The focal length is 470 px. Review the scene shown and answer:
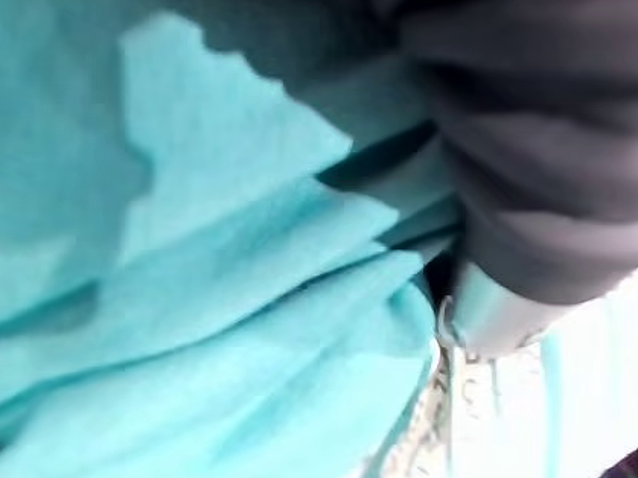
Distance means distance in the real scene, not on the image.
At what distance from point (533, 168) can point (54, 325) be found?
7.9 centimetres

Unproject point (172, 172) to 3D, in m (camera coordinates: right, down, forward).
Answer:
(-0.024, -0.011, 0.081)

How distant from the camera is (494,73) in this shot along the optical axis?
6.1 centimetres

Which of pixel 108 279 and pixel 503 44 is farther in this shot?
pixel 108 279

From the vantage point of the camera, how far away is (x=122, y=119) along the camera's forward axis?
0.255 ft

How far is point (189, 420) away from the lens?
0.262 feet

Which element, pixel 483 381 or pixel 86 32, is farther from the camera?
pixel 483 381

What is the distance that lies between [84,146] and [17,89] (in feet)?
0.04

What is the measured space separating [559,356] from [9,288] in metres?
0.11

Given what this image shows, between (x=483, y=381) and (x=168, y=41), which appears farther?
(x=483, y=381)

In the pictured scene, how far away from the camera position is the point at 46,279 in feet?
0.28

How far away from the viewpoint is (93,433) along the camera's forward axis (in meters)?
0.08

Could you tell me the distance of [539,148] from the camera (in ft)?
0.20

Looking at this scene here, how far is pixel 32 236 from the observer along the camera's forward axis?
0.283ft

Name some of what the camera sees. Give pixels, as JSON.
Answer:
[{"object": "teal garment", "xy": [139, 315]}]

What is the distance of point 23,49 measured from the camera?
6.9 cm

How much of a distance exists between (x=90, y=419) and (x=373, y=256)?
54mm

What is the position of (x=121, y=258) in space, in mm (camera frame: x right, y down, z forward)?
(-36, 4, 88)
